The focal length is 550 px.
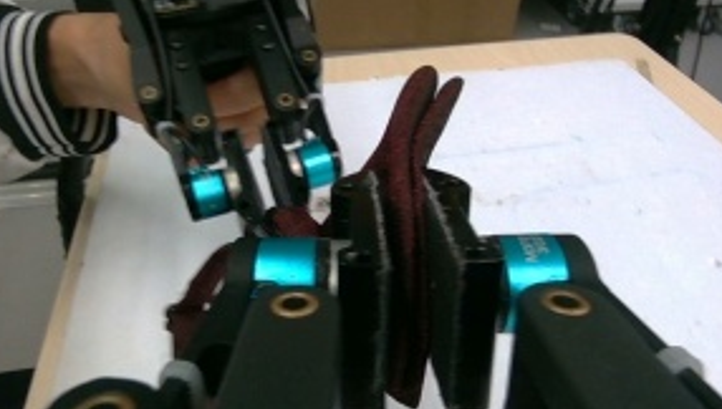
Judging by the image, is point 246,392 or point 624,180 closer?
point 246,392

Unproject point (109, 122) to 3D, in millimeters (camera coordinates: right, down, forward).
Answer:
(-142, -46, 301)

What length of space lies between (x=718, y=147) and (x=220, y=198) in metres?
0.448

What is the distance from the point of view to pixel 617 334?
0.064 metres

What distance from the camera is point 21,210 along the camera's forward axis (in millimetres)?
1404

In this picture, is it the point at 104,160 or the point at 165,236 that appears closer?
the point at 165,236

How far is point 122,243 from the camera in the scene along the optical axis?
14.64 inches

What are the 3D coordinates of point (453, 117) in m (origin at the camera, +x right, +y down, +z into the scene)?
(0.081, -0.078, 0.490)

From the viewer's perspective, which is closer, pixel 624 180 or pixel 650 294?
pixel 650 294

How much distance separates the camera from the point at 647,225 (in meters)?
0.390

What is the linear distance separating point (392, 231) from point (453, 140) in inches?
14.73

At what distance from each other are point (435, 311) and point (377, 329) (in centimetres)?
1.4

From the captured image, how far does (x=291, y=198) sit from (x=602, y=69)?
48.8 cm

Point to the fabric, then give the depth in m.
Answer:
[415, 165], 0.114 m

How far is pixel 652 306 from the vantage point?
0.338m

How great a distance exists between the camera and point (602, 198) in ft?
1.349

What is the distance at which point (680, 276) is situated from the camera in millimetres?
355

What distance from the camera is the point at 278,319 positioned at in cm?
6.6
